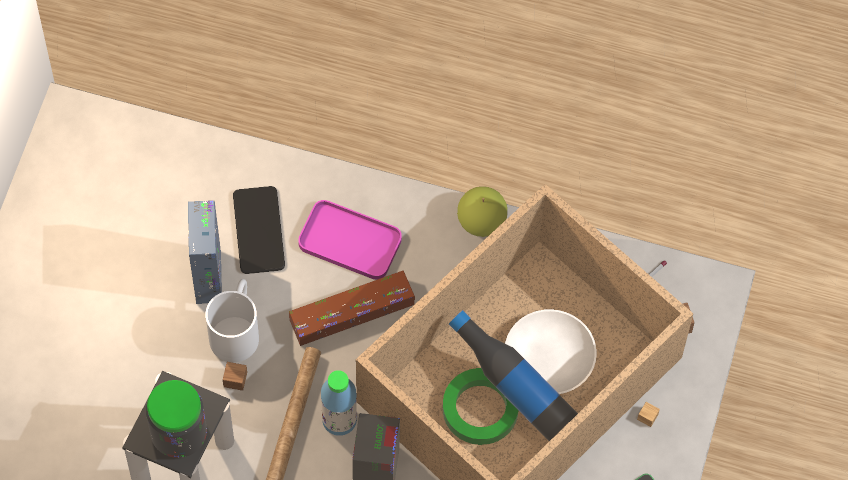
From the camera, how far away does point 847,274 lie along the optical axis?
199.86 inches

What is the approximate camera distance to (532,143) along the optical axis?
518.0cm

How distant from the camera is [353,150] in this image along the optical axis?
5.168 metres

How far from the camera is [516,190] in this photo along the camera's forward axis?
5.138 meters

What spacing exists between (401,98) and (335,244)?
3.213 ft

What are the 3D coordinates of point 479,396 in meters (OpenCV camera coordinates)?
(0.084, 0.236, 4.178)

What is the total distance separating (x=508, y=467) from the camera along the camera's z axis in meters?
4.131

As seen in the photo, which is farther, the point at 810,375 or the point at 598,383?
the point at 810,375

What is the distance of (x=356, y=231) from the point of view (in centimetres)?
429.0

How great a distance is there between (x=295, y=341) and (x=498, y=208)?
0.371 metres

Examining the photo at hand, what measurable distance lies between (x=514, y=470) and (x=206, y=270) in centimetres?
54.8

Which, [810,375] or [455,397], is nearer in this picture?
[455,397]

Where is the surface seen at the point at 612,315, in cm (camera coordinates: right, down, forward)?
(28.9, 11.6, 423.7)

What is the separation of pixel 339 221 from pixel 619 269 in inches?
18.25

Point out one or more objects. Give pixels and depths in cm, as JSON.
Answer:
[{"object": "phone", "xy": [258, 230], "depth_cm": 428.2}, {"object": "jar", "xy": [176, 419], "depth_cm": 387.6}]

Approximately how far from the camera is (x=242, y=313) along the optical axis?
13.800 ft

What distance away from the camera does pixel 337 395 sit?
13.228ft

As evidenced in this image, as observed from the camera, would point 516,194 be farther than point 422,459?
Yes
